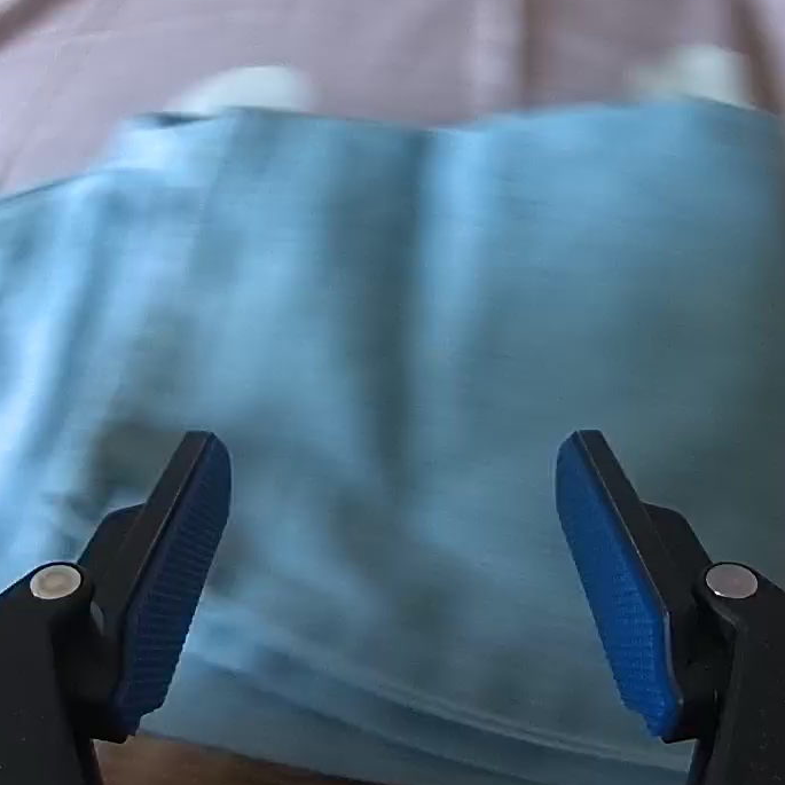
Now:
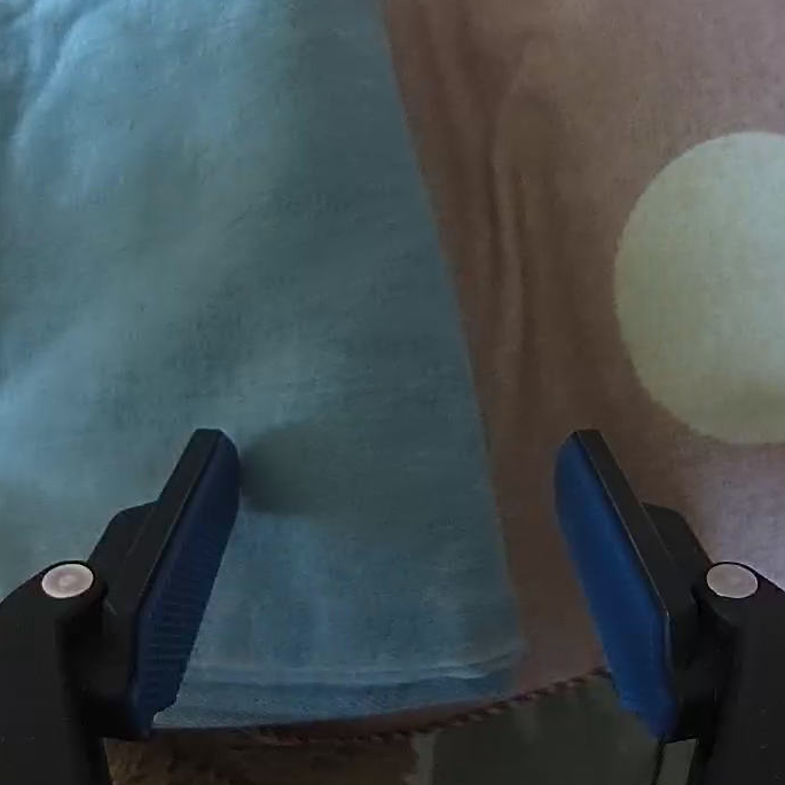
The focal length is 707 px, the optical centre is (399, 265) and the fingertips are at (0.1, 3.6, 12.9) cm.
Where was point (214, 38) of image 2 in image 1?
[725, 229]
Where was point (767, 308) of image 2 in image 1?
out of view
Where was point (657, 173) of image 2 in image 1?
out of view
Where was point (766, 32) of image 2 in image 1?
out of view
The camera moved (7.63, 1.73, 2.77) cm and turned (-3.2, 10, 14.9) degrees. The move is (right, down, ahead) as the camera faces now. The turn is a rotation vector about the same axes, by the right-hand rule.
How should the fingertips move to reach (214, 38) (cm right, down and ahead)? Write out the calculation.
Match in image 1: (725, 229)
Lens distortion: too large to triangulate
Depth ~ 14.4 cm
Right of the camera ~ -4.0 cm
Down from the camera ~ -4.9 cm
Offset = (right, down, depth) - fingertips = (-4.0, -4.9, 14.4) - (0.1, 3.6, 12.9) = (-4.1, -8.5, 1.5) cm
Is that point where the fingertips would close? no
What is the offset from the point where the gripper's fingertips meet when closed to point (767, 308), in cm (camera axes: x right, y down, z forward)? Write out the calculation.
Match in image 1: out of view, so can't triangulate
Depth ~ 14.2 cm
Right of the camera ~ 8.2 cm
Down from the camera ~ 1.0 cm
Offset = (right, down, depth) - fingertips = (8.2, 1.0, 14.2) - (0.1, 3.6, 12.9) = (8.1, -2.6, 1.3) cm
Is that point where the fingertips would close? no
